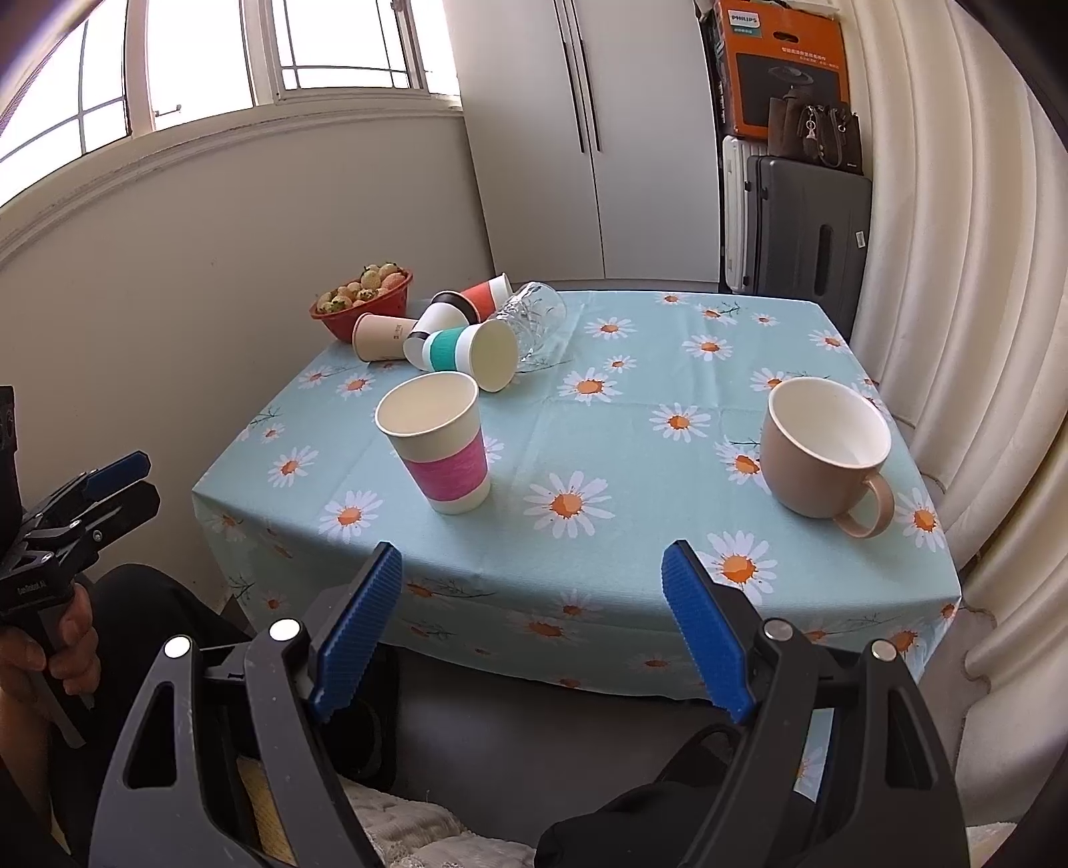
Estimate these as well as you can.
Query: In this image, would the brown cup at (825, 441) be right or left of the pink-banded paper cup at (439, 435)?
A: right
B: left
Result: A
Query: Is the pink-banded paper cup at (439, 435) narrow enough for fingers limited to a 2.7 cm opening?
A: No
B: Yes
Result: A
